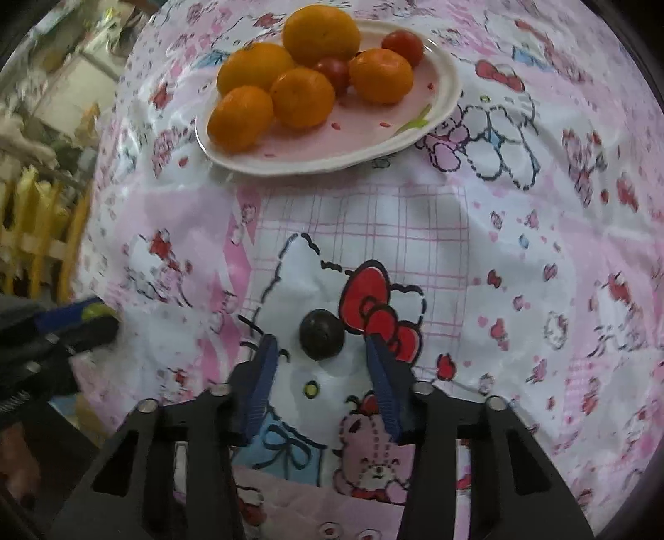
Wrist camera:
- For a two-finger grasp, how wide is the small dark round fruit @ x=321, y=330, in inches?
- 0.9 inches
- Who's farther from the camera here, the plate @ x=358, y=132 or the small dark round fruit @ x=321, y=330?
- the plate
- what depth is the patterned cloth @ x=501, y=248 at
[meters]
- 0.103 meters
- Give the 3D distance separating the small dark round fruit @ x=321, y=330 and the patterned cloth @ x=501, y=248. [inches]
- 3.9 inches
